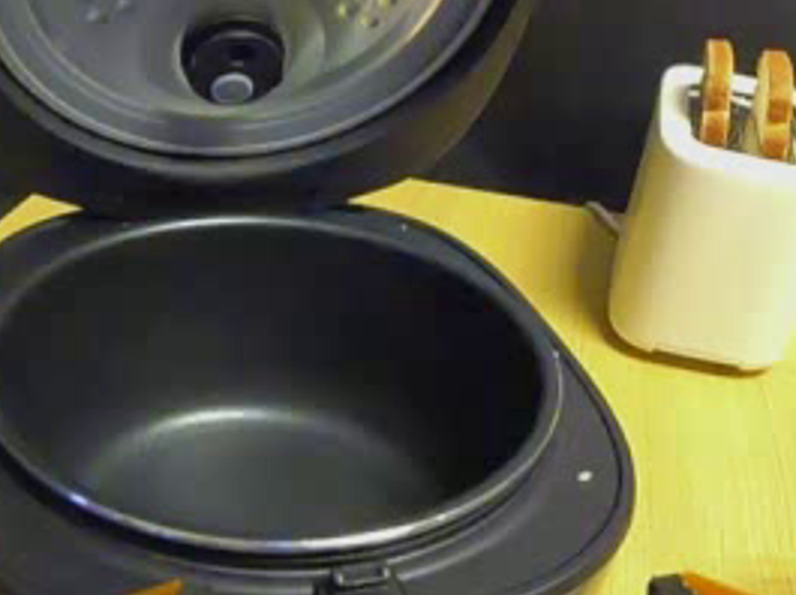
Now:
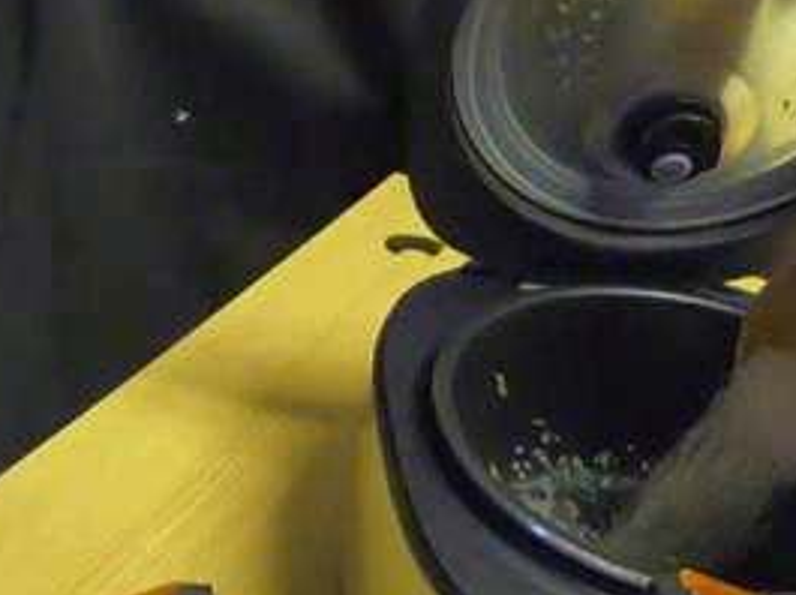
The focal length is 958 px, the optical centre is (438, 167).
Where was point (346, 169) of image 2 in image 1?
hidden
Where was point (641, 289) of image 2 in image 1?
[237, 219]
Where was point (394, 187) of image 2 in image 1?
hidden
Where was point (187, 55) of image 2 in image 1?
out of view
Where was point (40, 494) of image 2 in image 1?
out of view
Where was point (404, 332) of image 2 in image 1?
out of view
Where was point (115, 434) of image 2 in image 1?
out of view
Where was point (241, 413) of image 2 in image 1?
out of view
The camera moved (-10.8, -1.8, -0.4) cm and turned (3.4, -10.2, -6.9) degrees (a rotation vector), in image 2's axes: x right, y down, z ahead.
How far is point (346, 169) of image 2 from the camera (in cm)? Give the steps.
In image 1: hidden, so can't triangulate
Estimated depth ≈ 98.2 cm
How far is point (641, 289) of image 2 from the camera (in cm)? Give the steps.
In image 1: (237, 219)
Lens distortion: too large to triangulate
Estimated depth ≈ 42.0 cm
